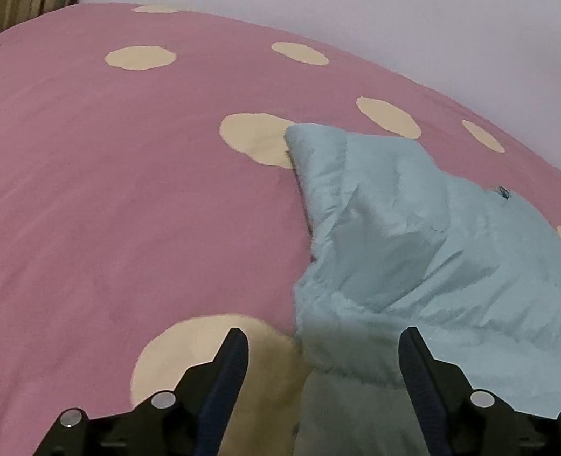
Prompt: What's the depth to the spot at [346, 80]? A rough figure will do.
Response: ~52 centimeters.

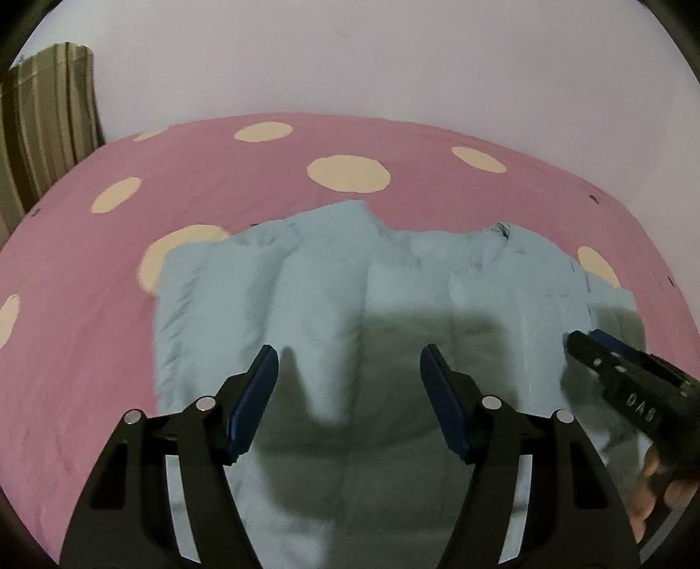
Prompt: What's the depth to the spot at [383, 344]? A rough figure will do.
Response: ~14 centimeters.

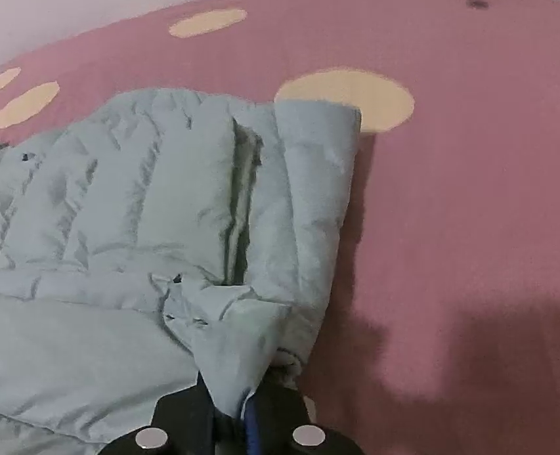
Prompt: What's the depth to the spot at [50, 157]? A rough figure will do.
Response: ~26 centimeters.

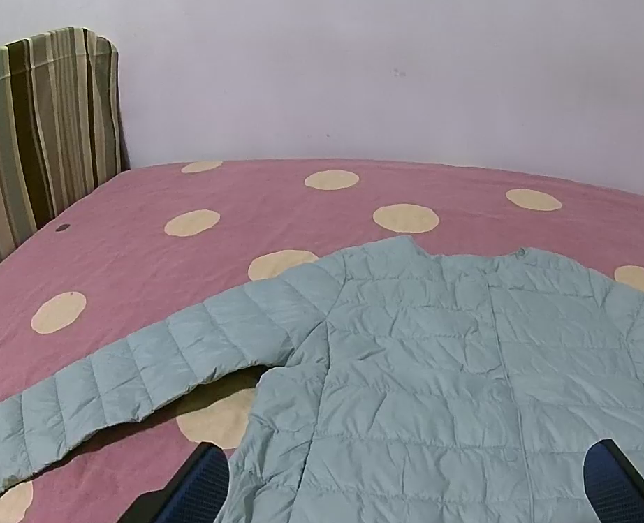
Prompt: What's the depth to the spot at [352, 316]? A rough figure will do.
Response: ~44 centimeters.

